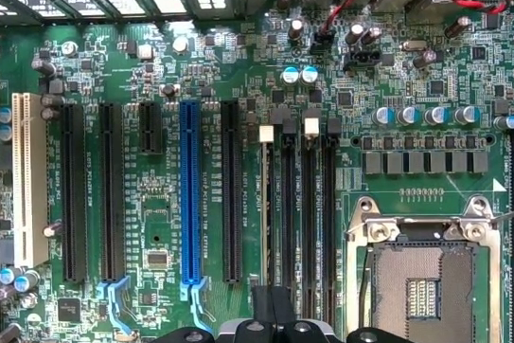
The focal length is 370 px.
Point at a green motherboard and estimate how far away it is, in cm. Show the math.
Location: (316, 168)
Opposite edges: (48, 195), (509, 191)
Apparent size = √((509 - 48)² + (195 - 191)²) = 461 px
Physical size ≈ 23.8 cm
Depth = focal length × physical size / apparent size = 370 × 23.8 / 461 = 19.1 cm
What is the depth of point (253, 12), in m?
0.193
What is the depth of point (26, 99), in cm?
18.0
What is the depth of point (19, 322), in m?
0.197
